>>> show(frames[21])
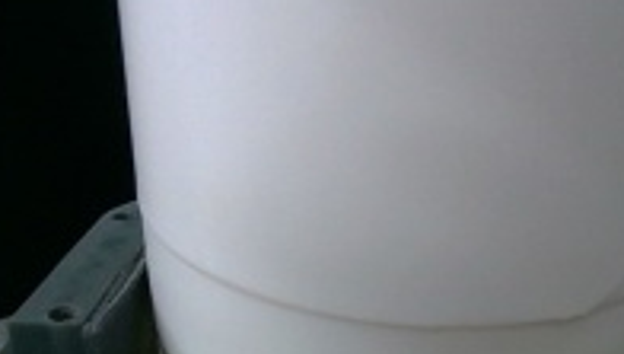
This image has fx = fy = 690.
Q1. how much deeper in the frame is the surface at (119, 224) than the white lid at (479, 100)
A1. 4.4 centimeters.

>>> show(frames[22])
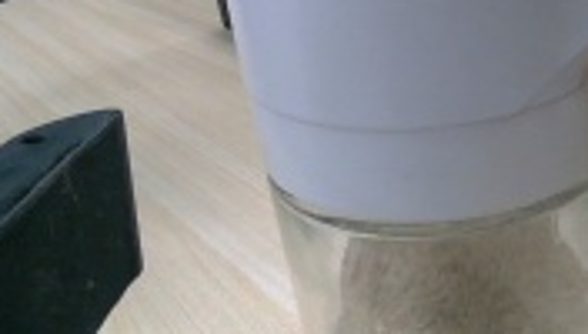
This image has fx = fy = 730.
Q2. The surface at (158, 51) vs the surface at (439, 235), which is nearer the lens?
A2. The surface at (439, 235).

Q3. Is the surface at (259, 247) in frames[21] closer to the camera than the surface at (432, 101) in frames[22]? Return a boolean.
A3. True

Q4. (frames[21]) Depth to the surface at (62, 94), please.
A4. 126.4 centimeters.

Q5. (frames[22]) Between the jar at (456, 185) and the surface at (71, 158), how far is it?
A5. 4.7 centimeters.

